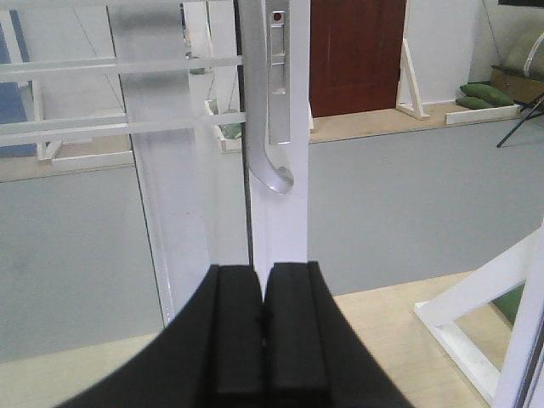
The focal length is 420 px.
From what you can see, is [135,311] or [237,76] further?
[135,311]

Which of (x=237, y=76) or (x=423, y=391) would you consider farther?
(x=423, y=391)

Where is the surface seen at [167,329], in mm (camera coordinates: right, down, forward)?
(-20, 30, 89)

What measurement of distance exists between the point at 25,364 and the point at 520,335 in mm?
1225

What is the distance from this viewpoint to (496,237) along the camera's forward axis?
174.9cm

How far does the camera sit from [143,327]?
1362 mm

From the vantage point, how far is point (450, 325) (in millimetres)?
1264

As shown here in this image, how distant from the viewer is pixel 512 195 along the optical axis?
6.760ft

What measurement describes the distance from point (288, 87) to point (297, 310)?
0.42 m

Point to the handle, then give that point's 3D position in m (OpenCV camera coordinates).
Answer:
(272, 173), at (0.010, -0.016, 0.483)

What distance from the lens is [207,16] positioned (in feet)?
1.47

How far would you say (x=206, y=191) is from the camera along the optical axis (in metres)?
0.54

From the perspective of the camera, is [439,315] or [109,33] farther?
[439,315]

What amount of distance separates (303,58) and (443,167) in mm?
2163

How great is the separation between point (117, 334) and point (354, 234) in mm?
1023

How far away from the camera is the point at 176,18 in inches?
17.50

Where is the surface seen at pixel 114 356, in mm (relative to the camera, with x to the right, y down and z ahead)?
(-427, 483, 1216)

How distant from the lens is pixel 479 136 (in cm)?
280.0
